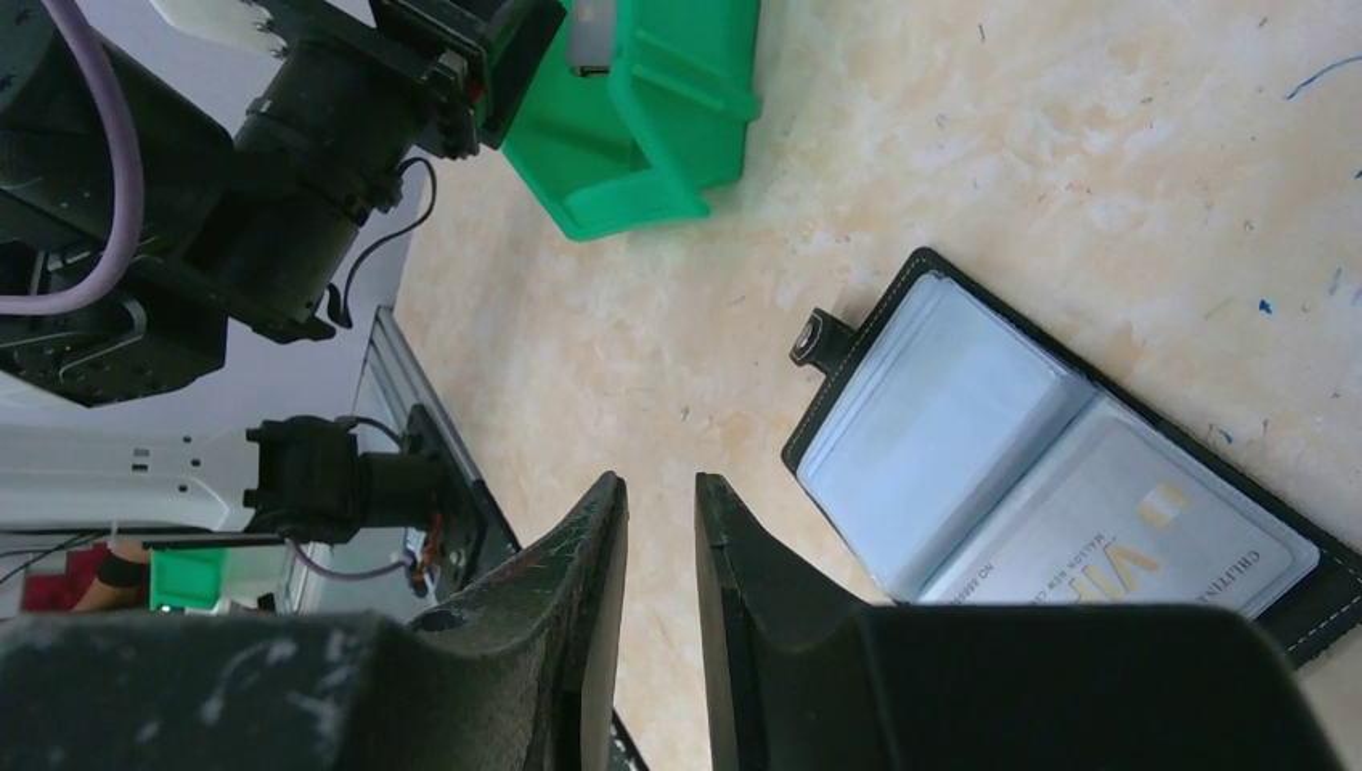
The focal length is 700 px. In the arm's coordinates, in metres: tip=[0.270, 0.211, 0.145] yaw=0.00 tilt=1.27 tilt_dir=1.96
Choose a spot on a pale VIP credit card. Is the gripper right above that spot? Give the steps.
Pale VIP credit card: at (1118, 526)
Where the gripper would land: (953, 505)
Gap right in the image: about 0.047 m
Gap up in the image: about -0.008 m
Image right, in the arm's axes = (cos(yaw), sin(yaw)) = (cos(0.00), sin(0.00)) = (1.000, 0.000)
Image up, in the arm's axes = (-sin(yaw), cos(yaw)) = (0.000, 1.000)
Move = gap right * image right + gap up * image up = 0.047 * (1.000, 0.000) + (-0.008) * (0.000, 1.000) = (0.047, -0.008) m
New position = tip + move = (0.270, 0.211) + (0.047, -0.008) = (0.317, 0.203) m
Distance to move = sqrt(0.047^2 + (-0.008)^2) = 0.048 m
Lined up (within 0.02 m)? 0.048 >= 0.02, so no
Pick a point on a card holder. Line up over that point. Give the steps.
Card holder: at (1308, 619)
Where the gripper would land: (953, 505)
Gap right in the image: about 0.082 m
Gap up in the image: about -0.030 m
Image right, in the arm's axes = (cos(yaw), sin(yaw)) = (cos(0.00), sin(0.00)) = (1.000, 0.000)
Image up, in the arm's axes = (-sin(yaw), cos(yaw)) = (0.000, 1.000)
Move = gap right * image right + gap up * image up = 0.082 * (1.000, 0.000) + (-0.030) * (0.000, 1.000) = (0.082, -0.030) m
New position = tip + move = (0.270, 0.211) + (0.082, -0.030) = (0.352, 0.181) m
Distance to move = sqrt(0.082^2 + (-0.030)^2) = 0.087 m
Lined up before moving (within 0.02 m)? 0.087 >= 0.02, so no
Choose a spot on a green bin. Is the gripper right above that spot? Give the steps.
Green bin: at (632, 119)
Where the gripper would land: (953, 505)
Gap right in the image: about -0.095 m
Gap up in the image: about 0.161 m
Image right, in the arm's axes = (cos(yaw), sin(yaw)) = (cos(0.00), sin(0.00)) = (1.000, 0.000)
Image up, in the arm's axes = (-sin(yaw), cos(yaw)) = (0.000, 1.000)
Move = gap right * image right + gap up * image up = -0.095 * (1.000, 0.000) + 0.161 * (0.000, 1.000) = (-0.095, 0.161) m
New position = tip + move = (0.270, 0.211) + (-0.095, 0.161) = (0.175, 0.372) m
Distance to move = sqrt((-0.095)^2 + 0.161^2) = 0.187 m
Lined up (within 0.02 m)? 0.187 >= 0.02, so no
